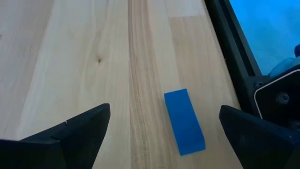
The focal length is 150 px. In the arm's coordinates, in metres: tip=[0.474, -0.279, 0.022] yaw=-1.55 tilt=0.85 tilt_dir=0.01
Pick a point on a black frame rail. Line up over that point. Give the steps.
Black frame rail: at (234, 51)
Where the gripper would land: (163, 120)
Gap right in the picture ≈ 0.073 m
Gap up in the picture ≈ 0.067 m
Picture right, in the arm's axes = (cos(yaw), sin(yaw)) = (cos(-1.55), sin(-1.55)) = (0.021, -1.000)
Picture up, in the arm's axes = (-sin(yaw), cos(yaw)) = (1.000, 0.021)
Move = gap right × picture right + gap up × picture up = 0.073 × (0.021, -1.000) + 0.067 × (1.000, 0.021) = (0.069, -0.072) m
Goal = tip + move = (0.474, -0.279) + (0.069, -0.072) = (0.543, -0.351) m
Length of the move = √(0.069² + (-0.072)²) = 0.100 m
Lined up to begin with (within 0.02 m)? 0.100 ≥ 0.02, so no
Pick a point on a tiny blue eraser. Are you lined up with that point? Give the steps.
Tiny blue eraser: at (184, 122)
Where the gripper would land: (163, 120)
Gap right in the picture ≈ 0.017 m
Gap up in the picture ≈ -0.002 m
Picture right, in the arm's axes = (cos(yaw), sin(yaw)) = (cos(-1.55), sin(-1.55)) = (0.021, -1.000)
Picture up, in the arm's axes = (-sin(yaw), cos(yaw)) = (1.000, 0.021)
Move = gap right × picture right + gap up × picture up = 0.017 × (0.021, -1.000) + (-0.002) × (1.000, 0.021) = (-0.002, -0.017) m
Goal = tip + move = (0.474, -0.279) + (-0.002, -0.017) = (0.472, -0.296) m
Length of the move = √((-0.002)² + (-0.017)²) = 0.017 m
Lined up (within 0.02 m)? 0.017 < 0.02, so yes
